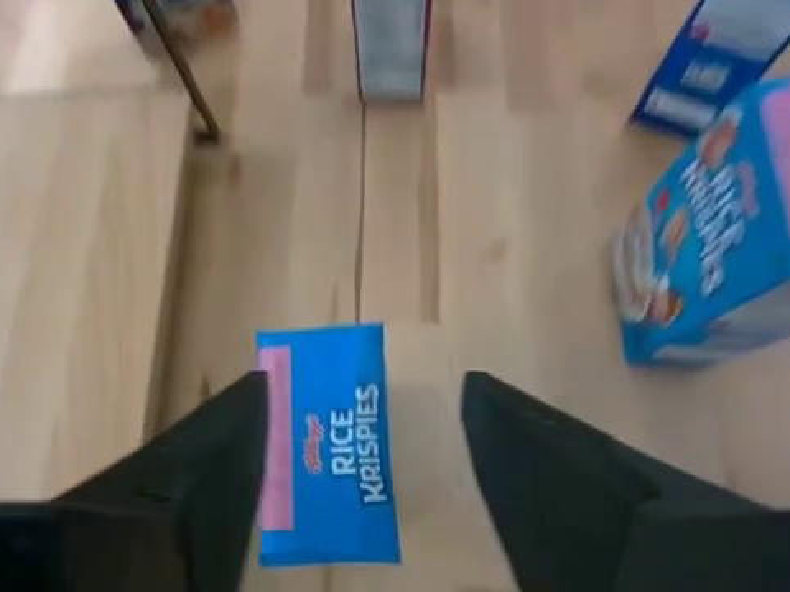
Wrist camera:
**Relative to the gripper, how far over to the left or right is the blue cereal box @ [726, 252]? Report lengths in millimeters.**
137 millimeters right, roughly.

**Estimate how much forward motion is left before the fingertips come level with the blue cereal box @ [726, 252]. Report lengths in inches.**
Around 3.5 inches to go.

